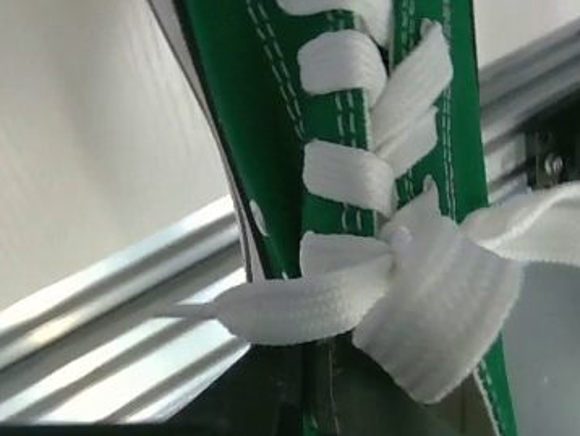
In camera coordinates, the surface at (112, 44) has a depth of 10 inches.
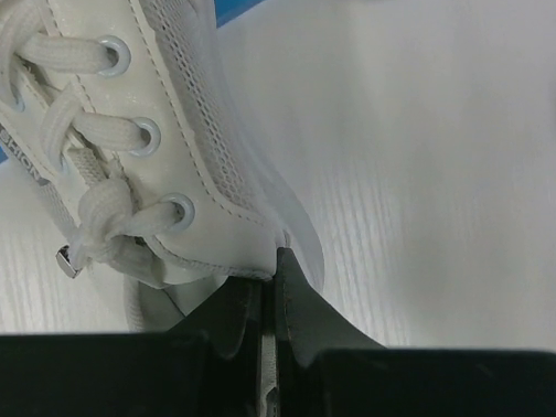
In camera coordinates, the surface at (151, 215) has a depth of 4 inches.
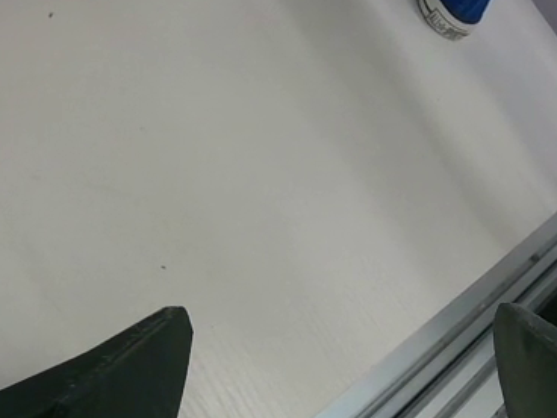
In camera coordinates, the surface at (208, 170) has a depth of 15 inches.
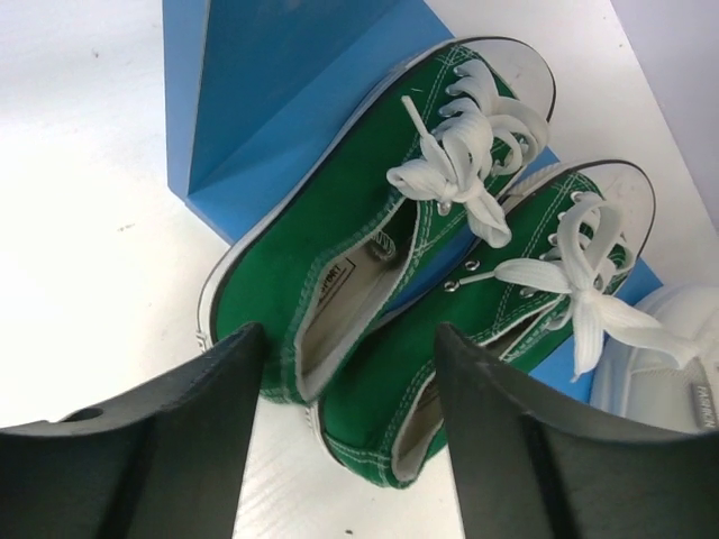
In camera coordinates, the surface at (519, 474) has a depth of 3 inches.
